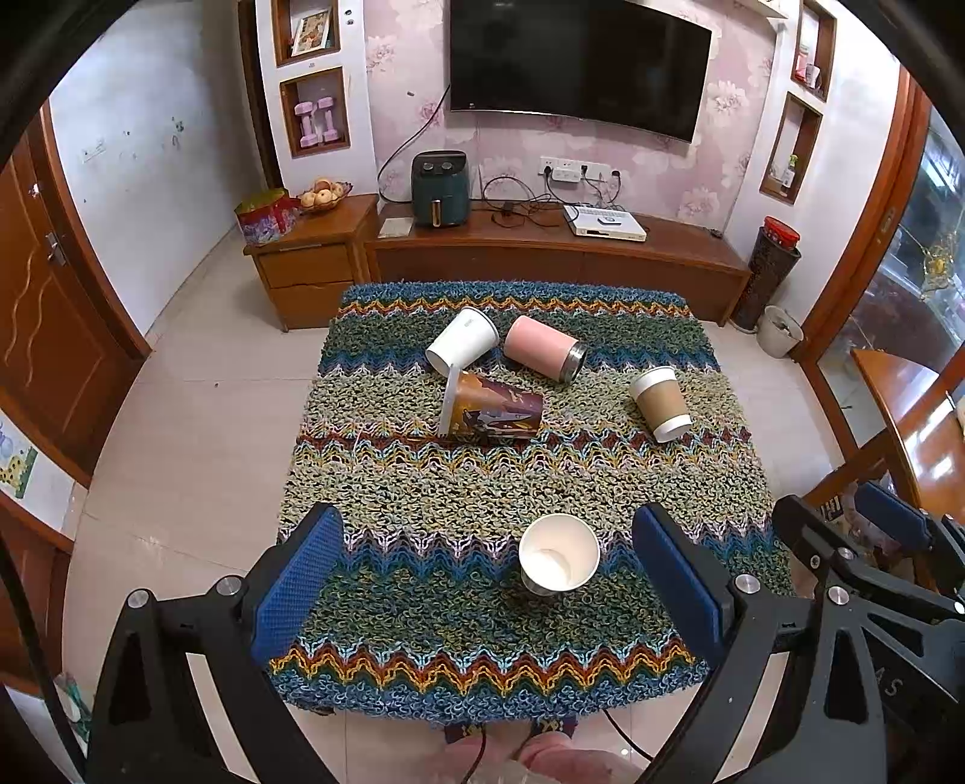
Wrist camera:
If the robot was trying to centre the brown-sleeved paper coffee cup near (661, 403), did its aim overshoot to the left?
Yes.
If the photo were flipped upside down, which of the pink steel-rimmed tumbler near (543, 348) or the small white paper cup near (560, 561) would end up nearer the bottom edge?
The pink steel-rimmed tumbler.
If the gripper always grabs whichever remaining object is closest to the camera, would it grab the brown-sleeved paper coffee cup near (661, 403) later than the air fryer near (439, 189)?
No.
If this photo were mirrored left-to-right, would the brown-sleeved paper coffee cup near (661, 403) appear on the right or left of the air fryer near (439, 189)?
Left.
If both were equally far from the lens, would the pink steel-rimmed tumbler near (543, 348) block more of the view behind it than the air fryer near (439, 189)?
No.
